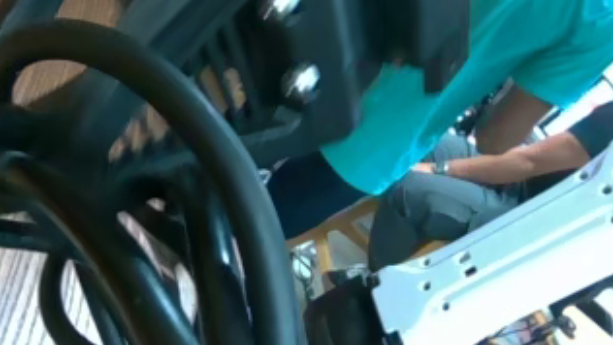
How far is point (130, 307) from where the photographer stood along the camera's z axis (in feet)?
0.250

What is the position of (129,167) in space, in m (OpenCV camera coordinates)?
(-0.032, -0.001, 0.112)

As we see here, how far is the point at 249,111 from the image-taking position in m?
0.137

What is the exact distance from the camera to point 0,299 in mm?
394

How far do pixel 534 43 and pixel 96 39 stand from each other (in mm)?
998

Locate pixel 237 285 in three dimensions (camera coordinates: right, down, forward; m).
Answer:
(-0.009, 0.015, 0.085)

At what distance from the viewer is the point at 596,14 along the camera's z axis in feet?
3.105

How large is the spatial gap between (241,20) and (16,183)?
0.170 ft

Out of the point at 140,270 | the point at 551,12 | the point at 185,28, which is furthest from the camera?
the point at 551,12

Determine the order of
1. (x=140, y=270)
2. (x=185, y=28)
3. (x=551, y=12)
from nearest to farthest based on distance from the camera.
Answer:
(x=140, y=270)
(x=185, y=28)
(x=551, y=12)

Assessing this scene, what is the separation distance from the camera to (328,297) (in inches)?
17.65

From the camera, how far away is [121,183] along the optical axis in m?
0.114

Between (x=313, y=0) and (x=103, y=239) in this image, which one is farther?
(x=313, y=0)

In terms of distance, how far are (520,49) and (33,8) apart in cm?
97.1

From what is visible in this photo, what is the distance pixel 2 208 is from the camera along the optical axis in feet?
0.330

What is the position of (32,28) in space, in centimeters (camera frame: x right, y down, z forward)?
(-4.4, -2.3, 9.7)

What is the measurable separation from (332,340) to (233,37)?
1.106ft

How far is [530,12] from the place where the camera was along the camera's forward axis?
3.110ft

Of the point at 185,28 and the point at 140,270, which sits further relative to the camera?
the point at 185,28

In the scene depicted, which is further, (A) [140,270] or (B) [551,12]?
(B) [551,12]

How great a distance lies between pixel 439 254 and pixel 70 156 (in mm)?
346

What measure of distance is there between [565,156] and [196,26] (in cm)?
144.6

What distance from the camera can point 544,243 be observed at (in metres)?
0.383
